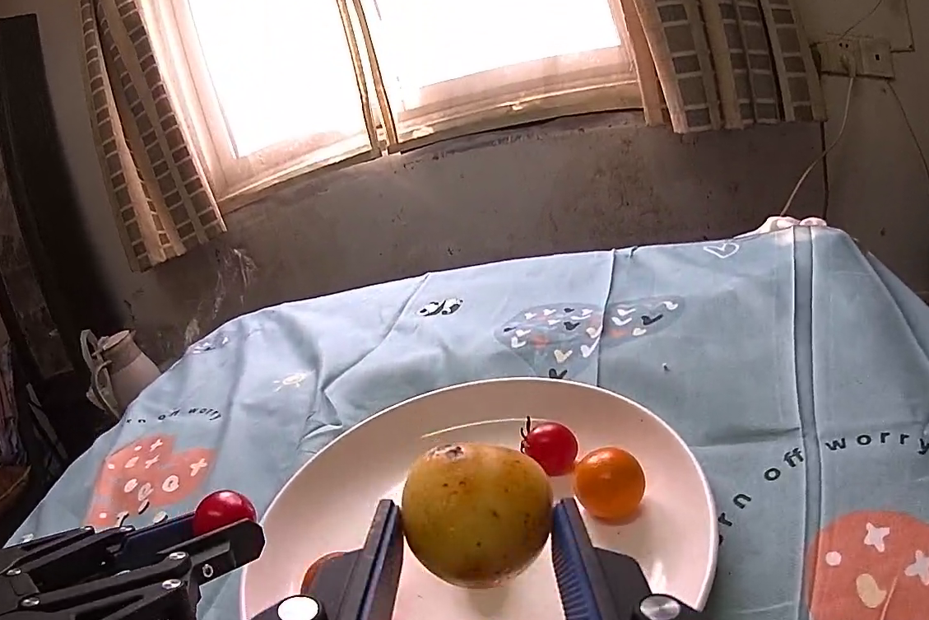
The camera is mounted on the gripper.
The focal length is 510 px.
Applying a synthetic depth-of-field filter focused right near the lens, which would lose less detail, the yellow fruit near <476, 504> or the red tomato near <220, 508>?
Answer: the yellow fruit
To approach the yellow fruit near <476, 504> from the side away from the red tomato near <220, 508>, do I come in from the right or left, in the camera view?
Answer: right
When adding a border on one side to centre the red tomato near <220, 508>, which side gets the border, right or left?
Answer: left
